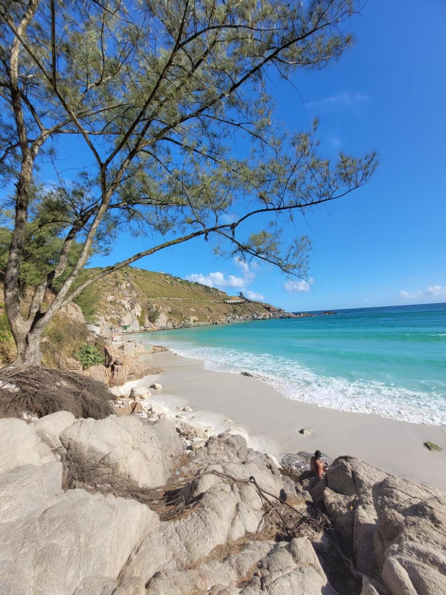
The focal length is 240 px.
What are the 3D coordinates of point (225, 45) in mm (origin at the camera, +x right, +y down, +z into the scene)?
(34, -3105, 3014)

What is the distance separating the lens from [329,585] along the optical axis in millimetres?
1530

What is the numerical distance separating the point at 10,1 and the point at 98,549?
4.92 metres

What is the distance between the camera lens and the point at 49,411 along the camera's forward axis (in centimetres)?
285

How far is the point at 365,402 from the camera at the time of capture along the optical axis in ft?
24.1

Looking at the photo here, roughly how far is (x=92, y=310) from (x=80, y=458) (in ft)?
49.7

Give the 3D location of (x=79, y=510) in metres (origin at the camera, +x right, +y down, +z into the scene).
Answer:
(-0.91, 1.34, 1.55)

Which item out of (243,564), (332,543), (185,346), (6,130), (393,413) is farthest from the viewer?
(185,346)

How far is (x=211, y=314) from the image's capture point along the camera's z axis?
78250mm

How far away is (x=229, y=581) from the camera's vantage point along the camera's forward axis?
4.86 feet

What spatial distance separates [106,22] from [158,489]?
515cm

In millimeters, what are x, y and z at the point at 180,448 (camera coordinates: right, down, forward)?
(-650, 2288, 3701)

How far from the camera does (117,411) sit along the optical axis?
461 cm

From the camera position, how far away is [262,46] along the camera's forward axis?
3000mm

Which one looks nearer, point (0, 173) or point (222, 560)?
point (222, 560)

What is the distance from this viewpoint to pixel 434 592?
4.13 feet

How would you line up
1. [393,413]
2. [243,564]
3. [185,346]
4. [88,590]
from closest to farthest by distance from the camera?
[88,590] → [243,564] → [393,413] → [185,346]

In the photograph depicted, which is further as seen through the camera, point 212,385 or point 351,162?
point 212,385

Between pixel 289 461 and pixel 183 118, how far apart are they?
600 cm

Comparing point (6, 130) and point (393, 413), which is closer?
point (6, 130)

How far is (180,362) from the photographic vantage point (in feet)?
47.2

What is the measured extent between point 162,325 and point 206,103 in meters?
54.5

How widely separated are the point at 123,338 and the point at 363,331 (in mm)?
27800
